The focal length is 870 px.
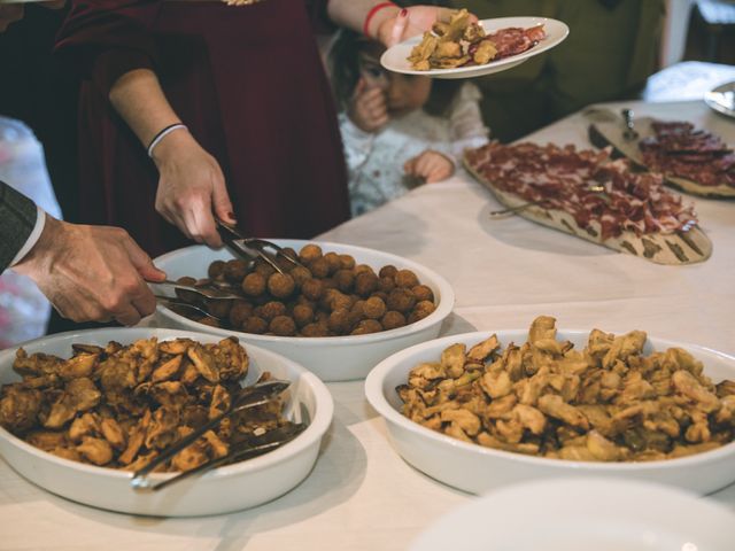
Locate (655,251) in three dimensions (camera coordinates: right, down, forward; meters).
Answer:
(0.52, -0.04, 1.56)

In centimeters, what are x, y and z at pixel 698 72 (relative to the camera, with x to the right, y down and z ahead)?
(108, -66, 284)

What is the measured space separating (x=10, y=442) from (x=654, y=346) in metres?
0.75

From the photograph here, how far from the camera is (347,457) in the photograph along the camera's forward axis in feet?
3.24

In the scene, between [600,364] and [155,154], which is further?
[155,154]

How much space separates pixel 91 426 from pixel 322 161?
109 centimetres

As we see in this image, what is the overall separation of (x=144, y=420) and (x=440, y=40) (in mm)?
810

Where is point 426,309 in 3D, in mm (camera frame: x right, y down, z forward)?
(81, 47, 1191)

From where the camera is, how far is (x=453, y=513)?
0.61 m

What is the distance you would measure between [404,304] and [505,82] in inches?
78.7

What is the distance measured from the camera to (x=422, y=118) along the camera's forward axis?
2467 mm

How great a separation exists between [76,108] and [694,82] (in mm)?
1897

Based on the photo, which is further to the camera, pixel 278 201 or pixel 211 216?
pixel 278 201

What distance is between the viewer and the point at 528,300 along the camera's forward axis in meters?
1.42

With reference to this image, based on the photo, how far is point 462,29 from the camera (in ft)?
4.65

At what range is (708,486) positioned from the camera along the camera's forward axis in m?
0.88

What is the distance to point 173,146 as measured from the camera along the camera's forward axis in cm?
143

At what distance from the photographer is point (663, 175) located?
1892 mm

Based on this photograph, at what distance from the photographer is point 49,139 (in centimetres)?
204

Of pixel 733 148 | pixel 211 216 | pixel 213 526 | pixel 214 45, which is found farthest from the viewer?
pixel 733 148

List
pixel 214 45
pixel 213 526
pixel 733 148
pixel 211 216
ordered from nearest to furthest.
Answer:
pixel 213 526, pixel 211 216, pixel 214 45, pixel 733 148

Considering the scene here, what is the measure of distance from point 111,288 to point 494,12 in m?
1.69

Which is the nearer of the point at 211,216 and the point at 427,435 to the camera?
the point at 427,435
